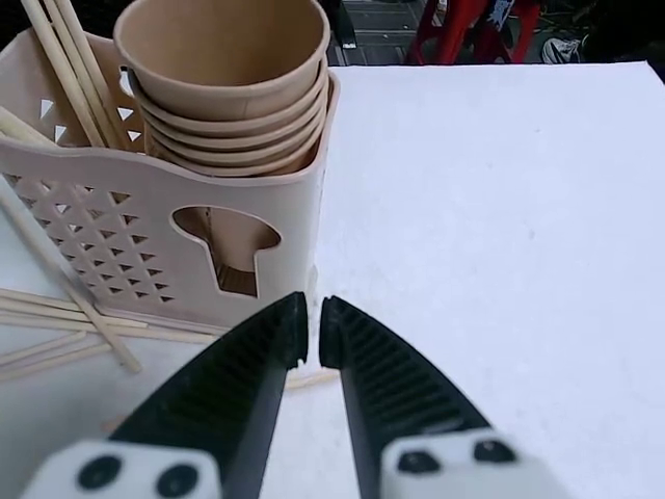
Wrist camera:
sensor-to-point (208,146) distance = 16.9 centimetres
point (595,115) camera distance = 45.0 centimetres
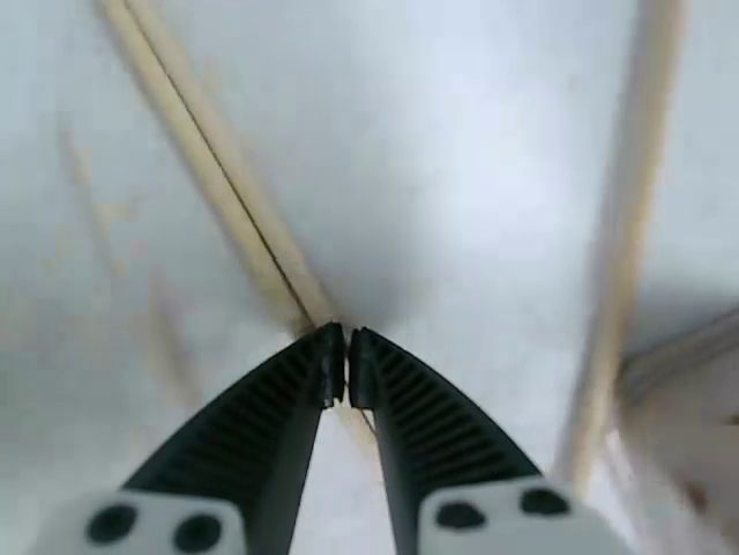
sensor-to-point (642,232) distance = 13.9 centimetres
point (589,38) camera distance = 12.7 centimetres
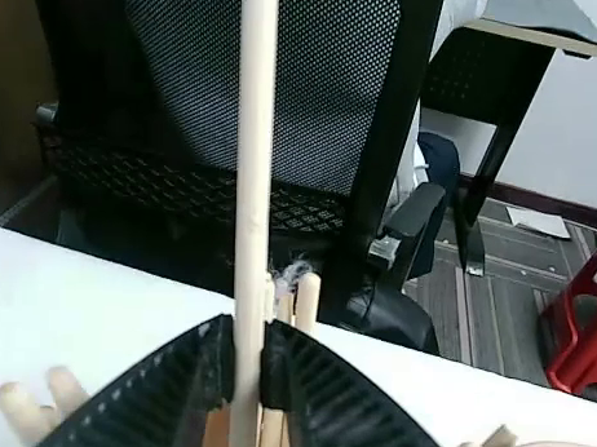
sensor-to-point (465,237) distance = 158.8 centimetres
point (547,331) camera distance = 143.8 centimetres
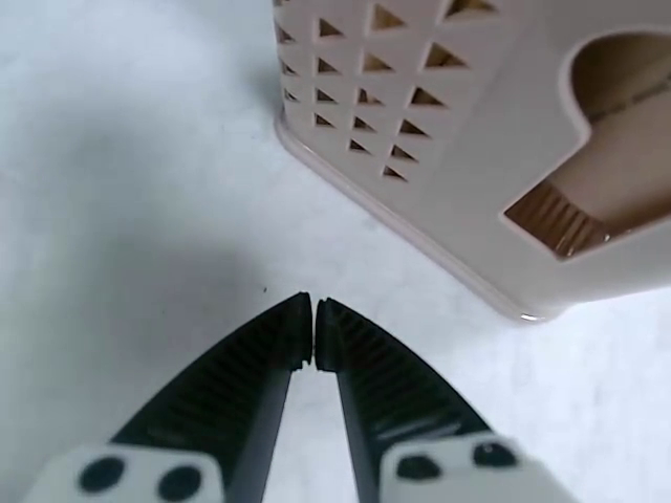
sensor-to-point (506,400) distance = 17.9 centimetres
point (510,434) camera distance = 17.6 centimetres
